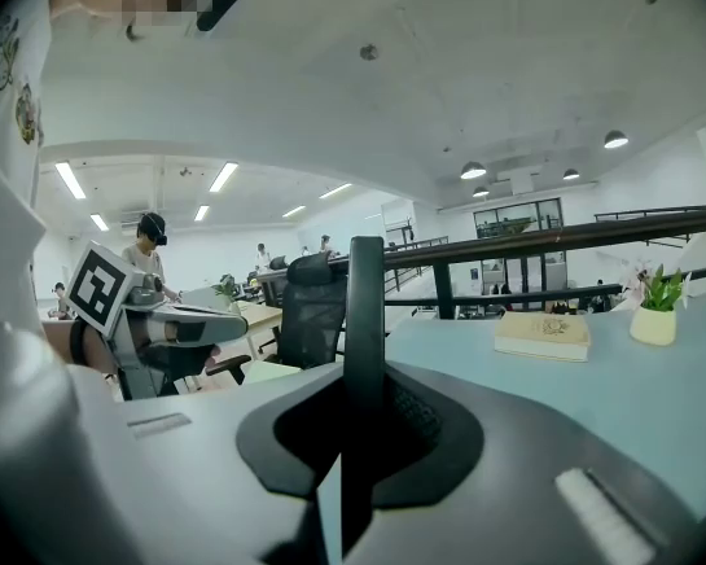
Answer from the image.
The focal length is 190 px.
* **front-most of pixel (292, 280), pixel (518, 198):** pixel (292, 280)
* **pixel (504, 157) camera depth (meters):** 3.56
* **pixel (494, 123) vs pixel (237, 144) nearer:** pixel (237, 144)
* **pixel (323, 214) depth value (meters):** 5.71
* **depth at pixel (223, 118) (meters):** 1.31
